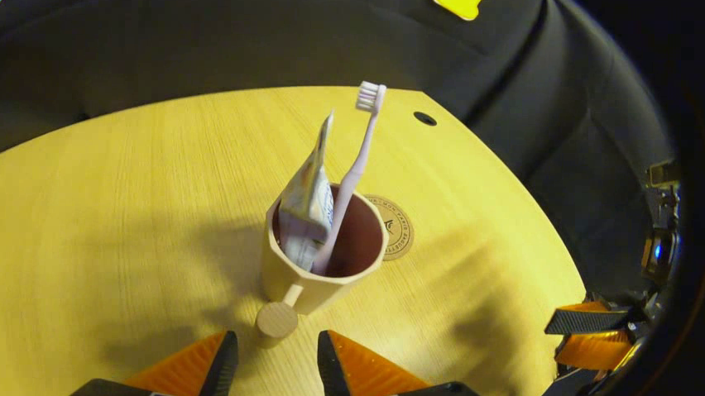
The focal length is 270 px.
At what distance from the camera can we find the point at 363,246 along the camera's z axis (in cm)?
18.0

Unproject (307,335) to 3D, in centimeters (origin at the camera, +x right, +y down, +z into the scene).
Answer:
(-3.1, 12.9, 19.0)

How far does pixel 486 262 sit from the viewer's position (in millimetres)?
324

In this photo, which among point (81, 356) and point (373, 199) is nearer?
point (81, 356)

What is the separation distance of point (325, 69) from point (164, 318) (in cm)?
49.5

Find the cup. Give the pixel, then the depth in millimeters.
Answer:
(315, 262), 146 millimeters

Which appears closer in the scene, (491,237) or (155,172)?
(155,172)

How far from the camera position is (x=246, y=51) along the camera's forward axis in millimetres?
326

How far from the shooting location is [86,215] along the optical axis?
0.557 ft

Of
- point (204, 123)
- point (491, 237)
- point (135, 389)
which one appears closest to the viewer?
point (135, 389)

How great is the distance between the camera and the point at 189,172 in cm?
25.5

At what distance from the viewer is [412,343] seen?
0.22m

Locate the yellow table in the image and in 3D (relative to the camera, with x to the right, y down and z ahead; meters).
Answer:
(102, 229), at (-0.240, 0.031, 0.171)

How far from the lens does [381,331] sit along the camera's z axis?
21.5cm

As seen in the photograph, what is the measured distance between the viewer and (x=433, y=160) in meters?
0.44

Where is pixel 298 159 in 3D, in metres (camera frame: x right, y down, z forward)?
(-0.067, -0.056, 0.326)

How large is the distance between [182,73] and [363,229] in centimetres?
36.6

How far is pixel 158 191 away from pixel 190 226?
0.07 meters

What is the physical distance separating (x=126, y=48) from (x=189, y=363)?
40.1 cm
